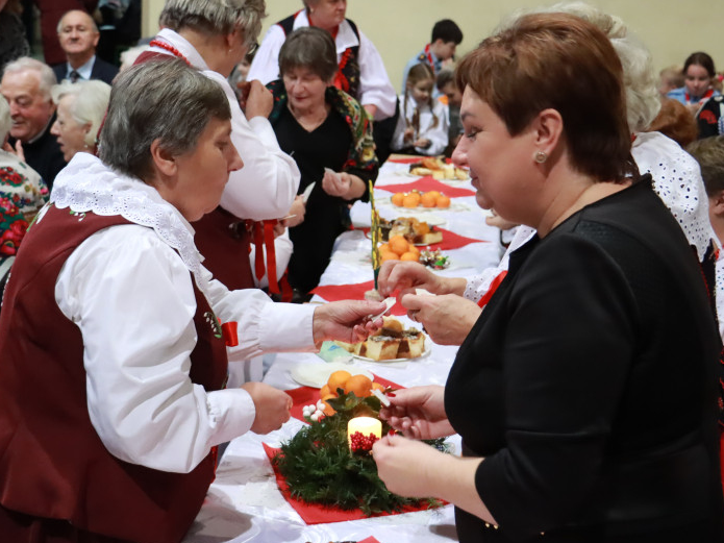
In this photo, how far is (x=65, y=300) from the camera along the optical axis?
1.55 meters

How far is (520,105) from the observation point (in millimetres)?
1169

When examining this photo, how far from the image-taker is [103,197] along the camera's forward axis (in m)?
1.59

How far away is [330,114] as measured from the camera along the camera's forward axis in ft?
14.0

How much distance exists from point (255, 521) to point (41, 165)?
305 centimetres

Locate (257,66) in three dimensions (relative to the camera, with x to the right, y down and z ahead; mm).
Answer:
(-625, -1230, 5770)

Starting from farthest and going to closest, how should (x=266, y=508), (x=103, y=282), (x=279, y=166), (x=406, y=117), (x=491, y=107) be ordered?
(x=406, y=117)
(x=279, y=166)
(x=266, y=508)
(x=103, y=282)
(x=491, y=107)

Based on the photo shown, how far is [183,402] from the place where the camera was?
1.55 meters

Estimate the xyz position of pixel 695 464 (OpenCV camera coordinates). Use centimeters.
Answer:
(40, 23, 120)

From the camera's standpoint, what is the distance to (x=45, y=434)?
1617 millimetres

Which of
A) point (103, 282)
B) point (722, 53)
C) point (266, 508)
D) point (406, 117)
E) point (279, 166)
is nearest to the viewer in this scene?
point (103, 282)

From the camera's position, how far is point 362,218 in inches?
179

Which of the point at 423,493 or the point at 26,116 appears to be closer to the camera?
the point at 423,493

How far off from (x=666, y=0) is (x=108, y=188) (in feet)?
30.6

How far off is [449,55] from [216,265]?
717 centimetres

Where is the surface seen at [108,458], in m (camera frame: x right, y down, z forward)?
(-0.42, 0.31, 1.59)

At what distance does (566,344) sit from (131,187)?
0.85 m

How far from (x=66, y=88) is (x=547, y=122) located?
3517mm

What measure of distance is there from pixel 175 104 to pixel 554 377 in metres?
0.85

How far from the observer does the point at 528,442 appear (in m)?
1.10

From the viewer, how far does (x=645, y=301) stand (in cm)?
112

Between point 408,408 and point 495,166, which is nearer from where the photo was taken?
point 495,166
